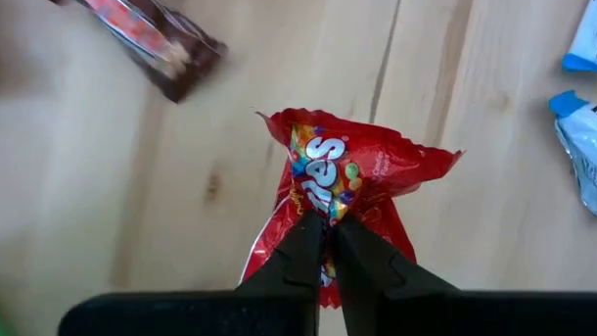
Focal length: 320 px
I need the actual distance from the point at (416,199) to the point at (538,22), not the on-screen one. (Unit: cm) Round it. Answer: 13 centimeters or so.
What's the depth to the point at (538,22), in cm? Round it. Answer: I'd estimate 19 centimeters.
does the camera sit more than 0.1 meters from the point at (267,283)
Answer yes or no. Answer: No.
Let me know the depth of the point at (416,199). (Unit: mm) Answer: Close to 192 millimeters.
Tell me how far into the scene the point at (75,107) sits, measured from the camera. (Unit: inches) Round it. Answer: That's 7 inches.
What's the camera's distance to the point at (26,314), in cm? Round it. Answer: Its depth is about 18 centimeters.
